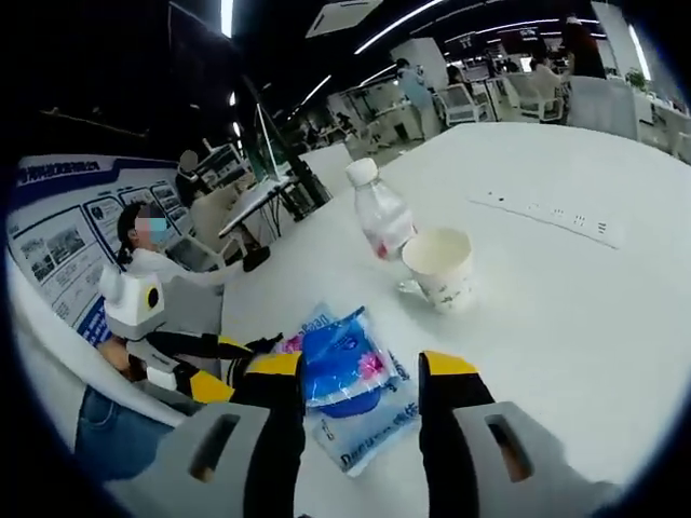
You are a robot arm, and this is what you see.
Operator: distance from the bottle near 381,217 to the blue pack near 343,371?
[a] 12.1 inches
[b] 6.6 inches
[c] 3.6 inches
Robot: b
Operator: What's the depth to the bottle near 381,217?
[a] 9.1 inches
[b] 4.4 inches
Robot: a
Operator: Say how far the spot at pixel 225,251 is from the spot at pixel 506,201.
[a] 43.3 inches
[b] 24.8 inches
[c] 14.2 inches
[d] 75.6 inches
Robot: d
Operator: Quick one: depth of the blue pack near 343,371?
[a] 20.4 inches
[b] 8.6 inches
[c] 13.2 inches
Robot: b
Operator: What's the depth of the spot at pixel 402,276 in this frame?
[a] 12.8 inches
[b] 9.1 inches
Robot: a
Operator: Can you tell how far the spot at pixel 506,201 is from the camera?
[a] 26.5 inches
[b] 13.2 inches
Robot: b
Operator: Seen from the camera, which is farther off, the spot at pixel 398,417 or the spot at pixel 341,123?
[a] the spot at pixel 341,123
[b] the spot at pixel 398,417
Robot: a
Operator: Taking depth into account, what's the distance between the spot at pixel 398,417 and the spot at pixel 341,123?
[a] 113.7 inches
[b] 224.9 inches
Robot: b
